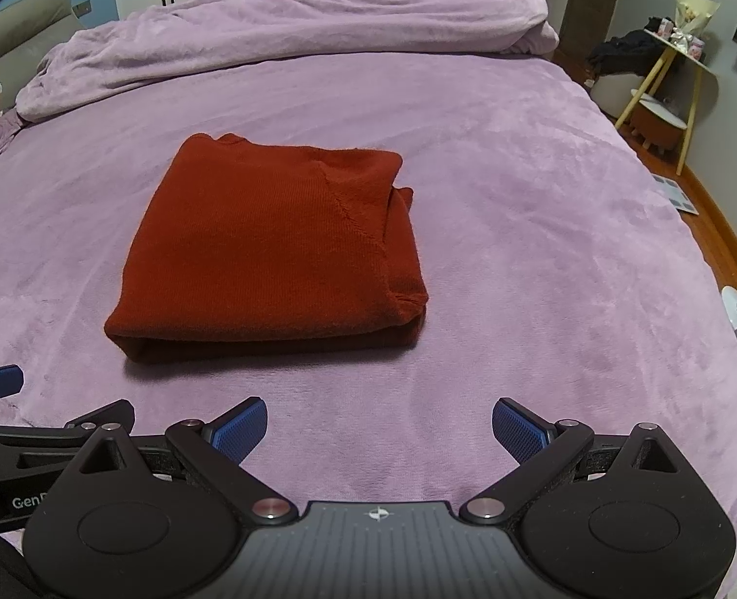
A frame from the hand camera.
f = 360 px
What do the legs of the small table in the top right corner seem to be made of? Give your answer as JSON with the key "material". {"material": "wood"}
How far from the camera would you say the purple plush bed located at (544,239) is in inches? 12.8
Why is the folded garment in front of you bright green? The folded garment isn't green; it's rust-red.
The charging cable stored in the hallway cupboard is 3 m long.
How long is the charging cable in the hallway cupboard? The charging cable in the hallway cupboard is 3 m long.
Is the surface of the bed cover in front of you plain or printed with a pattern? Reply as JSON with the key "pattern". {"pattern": "plain"}
